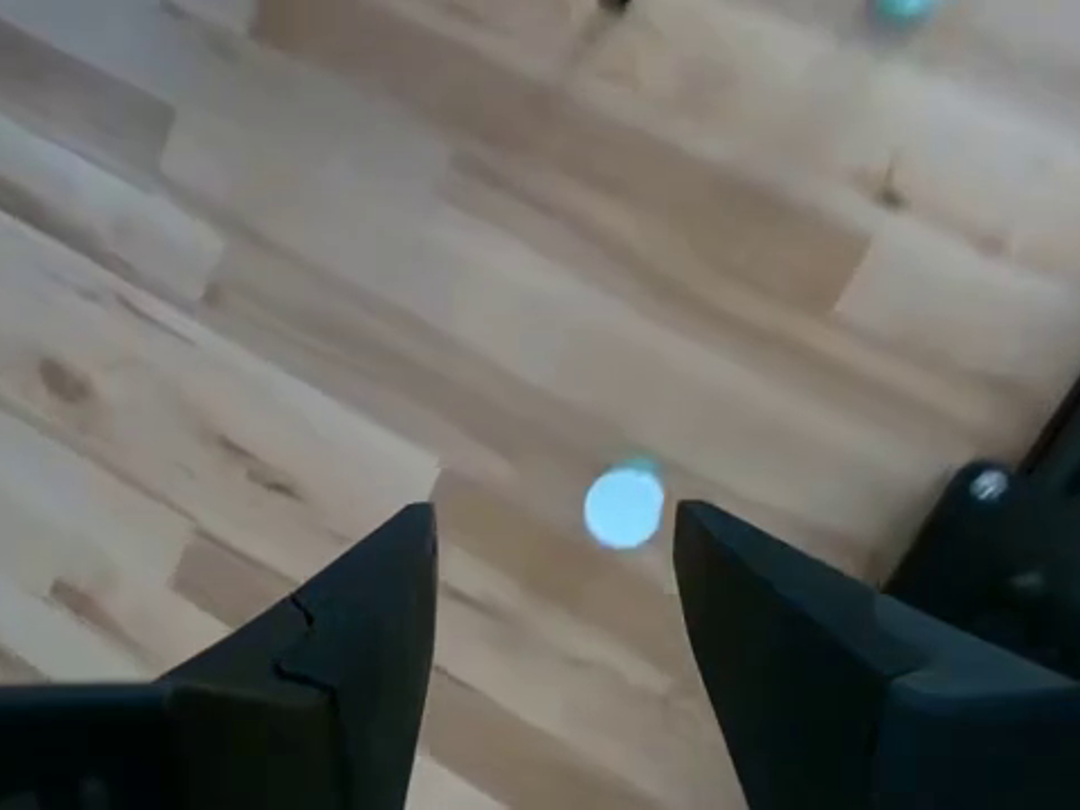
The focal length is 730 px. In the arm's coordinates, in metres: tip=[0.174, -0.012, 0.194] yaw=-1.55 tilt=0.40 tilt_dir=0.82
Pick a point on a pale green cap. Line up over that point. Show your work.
Pale green cap: pixel (622, 507)
Going straight down, the gripper lands at: (668, 411)
Gap right in the image ≈ -0.011 m
Gap up in the image ≈ -0.029 m
Image right, in the arm's axes = (cos(yaw), sin(yaw)) = (cos(-1.55), sin(-1.55)) = (0.021, -1.000)
Image up, in the arm's axes = (-sin(yaw), cos(yaw)) = (1.000, 0.021)
Move = gap right × image right + gap up × image up = -0.011 × (0.021, -1.000) + (-0.029) × (1.000, 0.021) = (-0.029, 0.010) m
Target = tip + move = (0.174, -0.012) + (-0.029, 0.010) = (0.145, -0.002) m
Length of the move = √((-0.029)² + 0.010²) = 0.031 m
Lined up before the move (within 0.02 m)? 0.031 ≥ 0.02, so no
